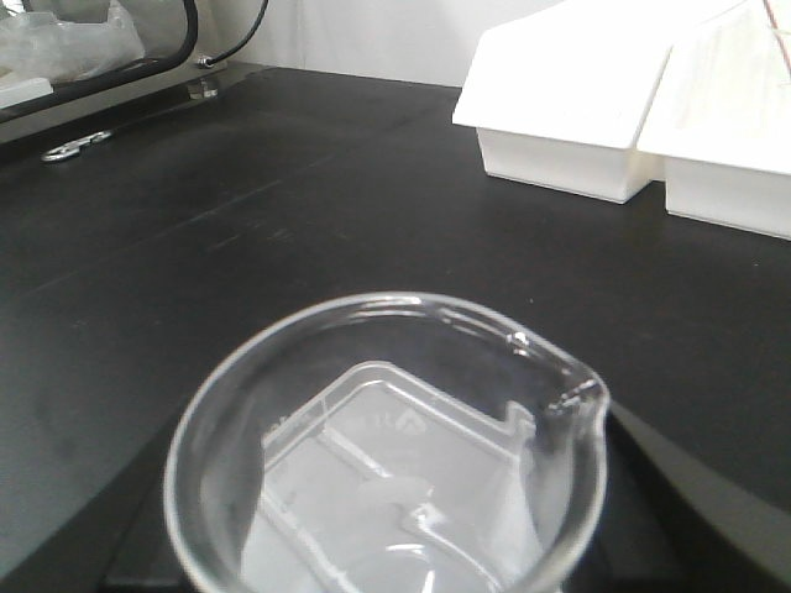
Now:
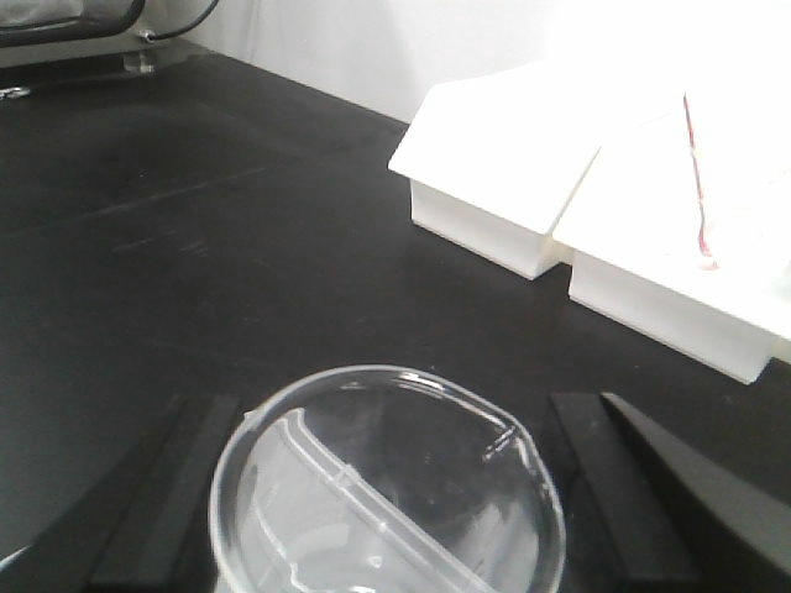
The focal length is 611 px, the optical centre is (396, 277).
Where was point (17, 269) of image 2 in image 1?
[126, 280]
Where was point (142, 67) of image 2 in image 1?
[206, 92]
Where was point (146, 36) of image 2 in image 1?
[204, 62]
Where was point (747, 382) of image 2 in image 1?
out of view
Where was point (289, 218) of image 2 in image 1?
[364, 194]
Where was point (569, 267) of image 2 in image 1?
[662, 183]
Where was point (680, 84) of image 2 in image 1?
out of view
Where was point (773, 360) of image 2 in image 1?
out of view
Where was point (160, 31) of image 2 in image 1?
[216, 54]
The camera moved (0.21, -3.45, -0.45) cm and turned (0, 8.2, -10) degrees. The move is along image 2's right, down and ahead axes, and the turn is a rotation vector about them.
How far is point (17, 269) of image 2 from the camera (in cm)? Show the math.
Match in image 1: (126, 280)
Lens distortion: small
Corrected for the turn = (126, 280) rotated by (0, -8.2, 10) degrees = (18, 222)
Shift in y = 222 - 269 = -47 px
Pixels from centre = 222 - 277 = -55 px
Depth = (focal length * move down - pixels from centre * move ahead) / shift = (611 * (-3.45) - (-55) * (-0.45)) / (-47) = (-2107.95 - 24.75) / (-47) = -2132.7 / (-47) = 45.4 cm
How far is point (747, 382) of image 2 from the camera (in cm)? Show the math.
Match in image 1: out of view, so can't triangulate
Estimated depth ≈ 41.0 cm
